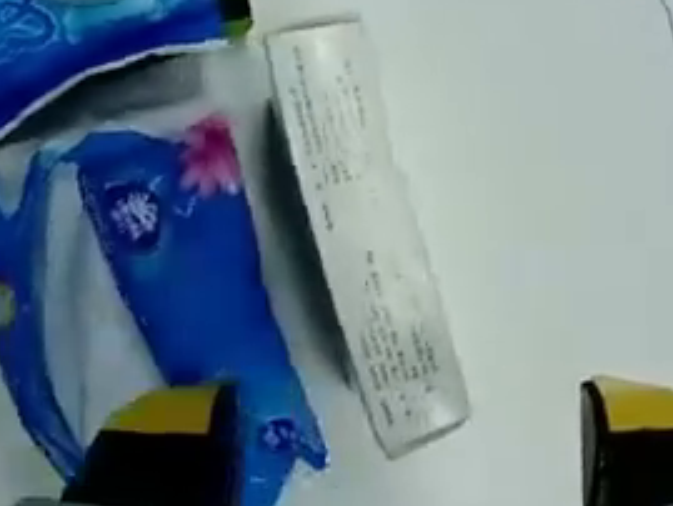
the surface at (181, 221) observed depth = 14.1 centimeters
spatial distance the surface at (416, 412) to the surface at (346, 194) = 6.2 centimeters
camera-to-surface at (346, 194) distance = 13.4 centimeters
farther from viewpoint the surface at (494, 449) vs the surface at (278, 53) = The surface at (494, 449)
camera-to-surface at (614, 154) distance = 21.4 centimeters
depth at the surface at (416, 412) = 13.9 centimeters
